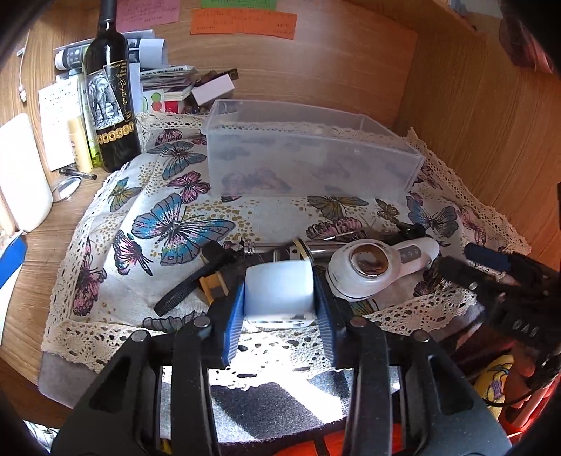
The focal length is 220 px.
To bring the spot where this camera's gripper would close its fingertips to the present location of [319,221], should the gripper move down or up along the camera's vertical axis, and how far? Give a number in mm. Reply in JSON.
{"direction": "up", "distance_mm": 40}

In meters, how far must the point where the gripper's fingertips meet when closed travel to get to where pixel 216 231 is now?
0.081

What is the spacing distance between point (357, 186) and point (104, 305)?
27.0cm

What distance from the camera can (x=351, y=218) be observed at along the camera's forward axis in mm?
219

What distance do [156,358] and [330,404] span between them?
0.096 metres

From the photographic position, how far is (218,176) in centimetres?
19.9

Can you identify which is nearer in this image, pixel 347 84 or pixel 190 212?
pixel 190 212

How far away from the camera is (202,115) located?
30.8 cm

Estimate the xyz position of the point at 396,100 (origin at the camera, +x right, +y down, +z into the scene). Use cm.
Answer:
(30.2, -32.8, 43.3)

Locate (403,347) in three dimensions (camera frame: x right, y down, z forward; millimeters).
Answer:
(45, 45, 61)

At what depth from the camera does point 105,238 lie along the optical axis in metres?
0.145

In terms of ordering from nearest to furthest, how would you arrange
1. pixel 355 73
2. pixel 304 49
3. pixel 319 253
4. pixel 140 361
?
pixel 140 361 < pixel 319 253 < pixel 304 49 < pixel 355 73

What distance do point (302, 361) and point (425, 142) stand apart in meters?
0.488

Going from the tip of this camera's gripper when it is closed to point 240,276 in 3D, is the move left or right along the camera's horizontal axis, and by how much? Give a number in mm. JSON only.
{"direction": "left", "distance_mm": 22}

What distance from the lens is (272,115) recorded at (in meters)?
0.329

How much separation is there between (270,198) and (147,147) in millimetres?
241

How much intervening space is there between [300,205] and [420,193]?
0.747 ft

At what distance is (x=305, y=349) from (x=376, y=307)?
66mm

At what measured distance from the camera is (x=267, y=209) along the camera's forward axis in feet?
0.688

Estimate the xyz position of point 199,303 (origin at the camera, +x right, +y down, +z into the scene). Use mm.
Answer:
(-53, 51, 128)

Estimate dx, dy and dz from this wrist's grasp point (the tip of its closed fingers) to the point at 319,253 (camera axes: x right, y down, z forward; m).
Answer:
(0.031, -0.013, 0.036)

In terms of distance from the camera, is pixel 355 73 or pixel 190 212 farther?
pixel 355 73

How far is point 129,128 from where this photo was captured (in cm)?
22.6

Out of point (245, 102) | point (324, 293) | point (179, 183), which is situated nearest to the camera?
point (324, 293)

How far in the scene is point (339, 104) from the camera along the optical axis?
1.421ft

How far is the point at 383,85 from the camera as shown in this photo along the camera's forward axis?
0.403m

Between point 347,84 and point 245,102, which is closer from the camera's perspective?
point 245,102
